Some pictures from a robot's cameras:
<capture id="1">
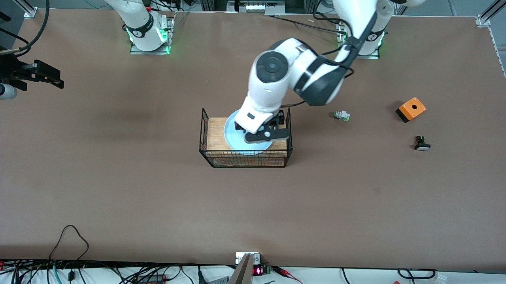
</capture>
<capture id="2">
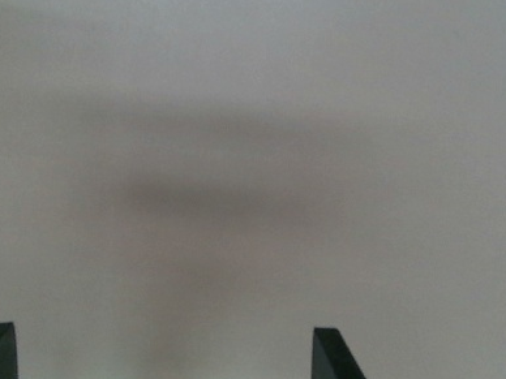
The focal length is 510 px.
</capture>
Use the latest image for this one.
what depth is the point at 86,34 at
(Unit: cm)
around 54.3 cm

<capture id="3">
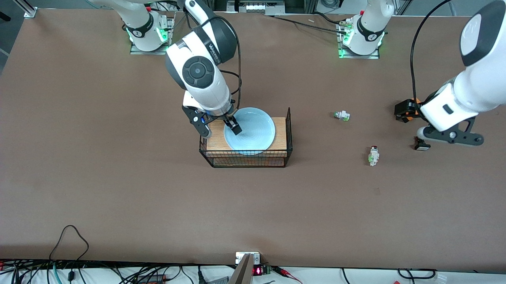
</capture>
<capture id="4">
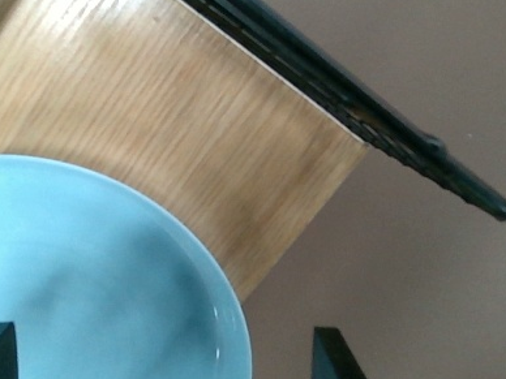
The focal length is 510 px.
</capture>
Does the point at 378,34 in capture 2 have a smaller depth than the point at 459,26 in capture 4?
no

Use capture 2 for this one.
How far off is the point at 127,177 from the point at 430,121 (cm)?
around 36.7 cm

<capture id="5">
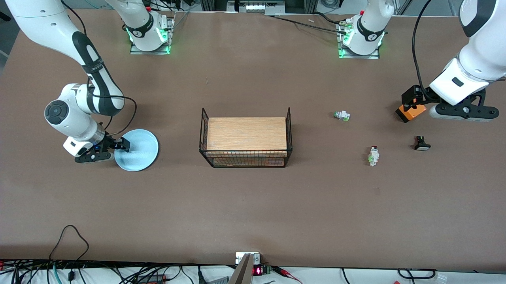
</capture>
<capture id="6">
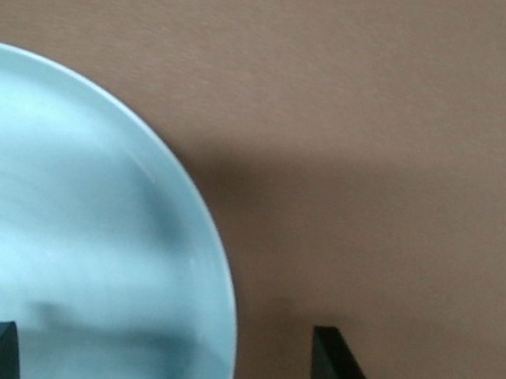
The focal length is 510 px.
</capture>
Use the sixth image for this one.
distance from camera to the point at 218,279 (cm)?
around 16.9 cm

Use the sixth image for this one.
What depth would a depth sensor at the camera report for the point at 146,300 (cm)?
around 17.2 cm

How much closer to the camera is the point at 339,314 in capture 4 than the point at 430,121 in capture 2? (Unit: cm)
19.3 cm

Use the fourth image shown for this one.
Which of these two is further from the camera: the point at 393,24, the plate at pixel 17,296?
the point at 393,24

